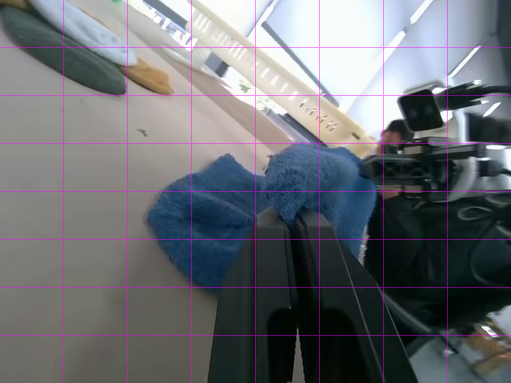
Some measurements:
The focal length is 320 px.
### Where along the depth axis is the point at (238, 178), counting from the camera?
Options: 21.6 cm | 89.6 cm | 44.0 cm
21.6 cm

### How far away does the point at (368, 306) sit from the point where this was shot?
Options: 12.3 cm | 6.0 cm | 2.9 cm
6.0 cm

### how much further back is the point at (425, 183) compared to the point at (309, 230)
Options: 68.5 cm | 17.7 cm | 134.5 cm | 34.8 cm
17.7 cm

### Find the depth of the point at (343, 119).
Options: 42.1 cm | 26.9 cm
42.1 cm

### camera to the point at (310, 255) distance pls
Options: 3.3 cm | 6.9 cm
6.9 cm

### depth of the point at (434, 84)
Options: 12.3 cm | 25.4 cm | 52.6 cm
25.4 cm

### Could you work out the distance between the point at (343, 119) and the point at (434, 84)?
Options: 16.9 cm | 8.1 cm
16.9 cm

